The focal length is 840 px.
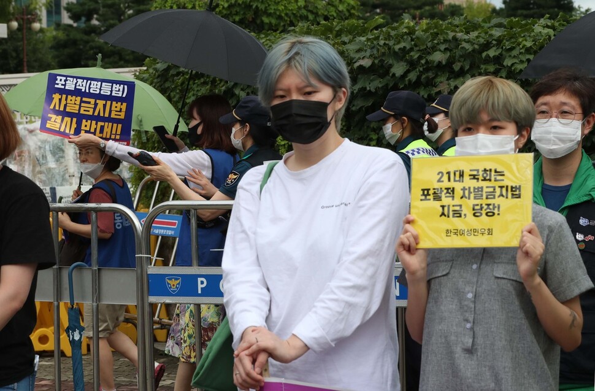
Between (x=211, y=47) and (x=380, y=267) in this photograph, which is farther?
(x=211, y=47)

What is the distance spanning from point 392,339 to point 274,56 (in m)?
1.05

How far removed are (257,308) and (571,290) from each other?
0.99m

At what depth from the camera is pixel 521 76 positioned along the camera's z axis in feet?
16.0

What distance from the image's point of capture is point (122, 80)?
5.58m

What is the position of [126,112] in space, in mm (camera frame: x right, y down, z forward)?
(-1128, -551, 5547)

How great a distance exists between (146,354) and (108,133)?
1540mm

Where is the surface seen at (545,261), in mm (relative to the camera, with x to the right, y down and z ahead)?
(765, 204, 2590)

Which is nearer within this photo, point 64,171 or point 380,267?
point 380,267

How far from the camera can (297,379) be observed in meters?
2.78

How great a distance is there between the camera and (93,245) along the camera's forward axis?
4969mm

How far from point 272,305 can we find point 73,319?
2.34 m

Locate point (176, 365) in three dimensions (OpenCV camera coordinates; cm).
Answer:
(-113, 159, 784)

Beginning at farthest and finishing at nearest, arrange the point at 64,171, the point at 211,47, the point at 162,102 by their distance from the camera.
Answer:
the point at 64,171 → the point at 162,102 → the point at 211,47

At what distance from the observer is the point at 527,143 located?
249 inches

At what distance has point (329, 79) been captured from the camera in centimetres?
287

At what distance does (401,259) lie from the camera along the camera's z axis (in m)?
2.58

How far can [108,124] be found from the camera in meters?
5.52

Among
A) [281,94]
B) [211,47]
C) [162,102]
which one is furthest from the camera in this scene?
[162,102]

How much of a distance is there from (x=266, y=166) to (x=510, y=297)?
101 centimetres

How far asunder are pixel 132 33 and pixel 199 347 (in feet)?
8.11

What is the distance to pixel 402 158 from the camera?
4750 mm

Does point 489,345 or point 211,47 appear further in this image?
point 211,47
